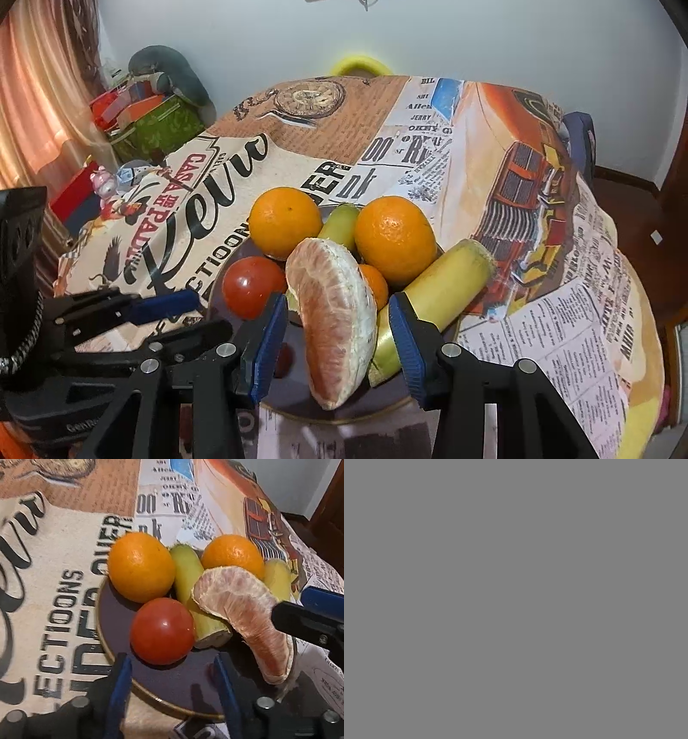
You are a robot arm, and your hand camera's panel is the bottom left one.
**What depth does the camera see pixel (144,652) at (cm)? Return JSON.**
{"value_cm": 15.2}

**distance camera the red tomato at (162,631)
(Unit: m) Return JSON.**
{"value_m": 0.149}

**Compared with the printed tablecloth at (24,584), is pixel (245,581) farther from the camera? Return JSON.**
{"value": false}

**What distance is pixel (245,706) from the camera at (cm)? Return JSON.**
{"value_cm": 7.5}

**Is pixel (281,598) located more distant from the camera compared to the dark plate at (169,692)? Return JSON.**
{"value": true}

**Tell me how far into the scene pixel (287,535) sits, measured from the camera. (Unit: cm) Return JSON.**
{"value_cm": 39.0}

